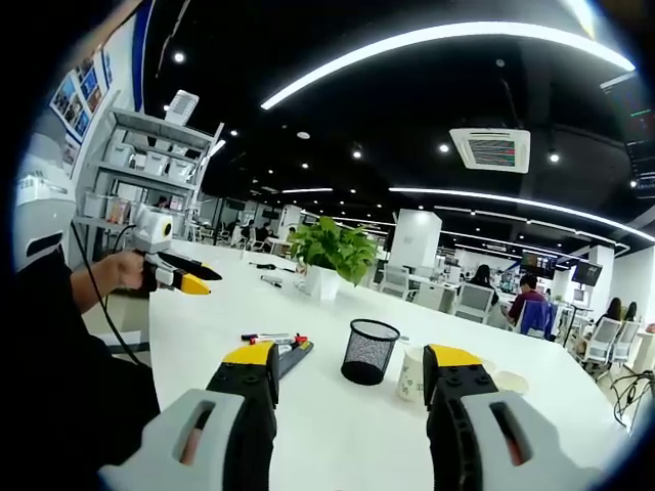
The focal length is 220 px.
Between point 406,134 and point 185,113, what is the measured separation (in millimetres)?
2942

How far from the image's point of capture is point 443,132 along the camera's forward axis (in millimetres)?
2412

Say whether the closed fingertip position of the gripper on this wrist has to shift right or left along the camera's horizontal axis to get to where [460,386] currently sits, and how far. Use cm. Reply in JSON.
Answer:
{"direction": "right", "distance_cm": 3.4}

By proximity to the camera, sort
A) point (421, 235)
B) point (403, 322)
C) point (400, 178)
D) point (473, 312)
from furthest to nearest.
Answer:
point (421, 235) > point (400, 178) > point (473, 312) > point (403, 322)

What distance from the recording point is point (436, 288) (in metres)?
2.988

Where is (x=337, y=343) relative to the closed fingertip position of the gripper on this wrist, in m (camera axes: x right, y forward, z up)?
(-0.026, 0.346, -0.168)

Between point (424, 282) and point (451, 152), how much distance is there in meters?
2.062

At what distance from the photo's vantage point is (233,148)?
4299mm

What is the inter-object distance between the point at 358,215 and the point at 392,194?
97.9 cm

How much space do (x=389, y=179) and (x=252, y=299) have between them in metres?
4.399

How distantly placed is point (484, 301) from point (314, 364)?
8.448 ft

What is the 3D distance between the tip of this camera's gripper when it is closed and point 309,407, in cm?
20.1

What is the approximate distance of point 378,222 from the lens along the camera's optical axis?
5.322 meters

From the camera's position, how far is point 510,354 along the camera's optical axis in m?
0.489

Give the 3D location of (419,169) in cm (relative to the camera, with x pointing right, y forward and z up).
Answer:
(140.2, 365.3, 146.2)

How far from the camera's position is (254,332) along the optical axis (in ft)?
1.351

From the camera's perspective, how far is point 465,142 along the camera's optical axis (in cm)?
200.6

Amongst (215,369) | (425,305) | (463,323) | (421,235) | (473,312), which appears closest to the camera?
(215,369)

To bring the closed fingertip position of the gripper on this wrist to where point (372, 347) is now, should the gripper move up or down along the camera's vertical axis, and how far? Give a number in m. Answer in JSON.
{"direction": "down", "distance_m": 0.105}

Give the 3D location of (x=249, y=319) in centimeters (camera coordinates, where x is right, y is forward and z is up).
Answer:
(-22.8, 46.8, -17.3)

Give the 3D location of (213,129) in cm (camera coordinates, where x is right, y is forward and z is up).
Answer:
(-252.2, 316.2, 230.6)

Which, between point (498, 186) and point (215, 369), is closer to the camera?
point (215, 369)

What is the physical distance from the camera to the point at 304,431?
0.184 meters

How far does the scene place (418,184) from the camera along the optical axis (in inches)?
170.08

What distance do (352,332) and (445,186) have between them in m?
4.463

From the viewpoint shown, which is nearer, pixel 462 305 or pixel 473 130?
pixel 473 130

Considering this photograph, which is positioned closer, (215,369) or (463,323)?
(215,369)
